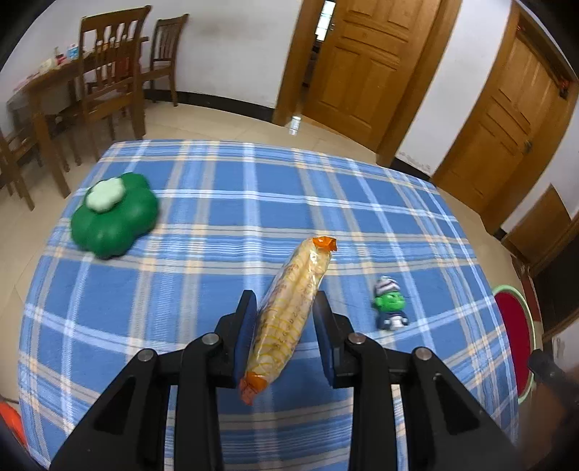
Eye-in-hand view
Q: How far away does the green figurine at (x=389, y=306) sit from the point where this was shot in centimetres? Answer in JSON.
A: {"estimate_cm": 16.3}
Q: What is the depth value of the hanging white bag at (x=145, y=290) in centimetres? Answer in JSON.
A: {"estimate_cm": null}
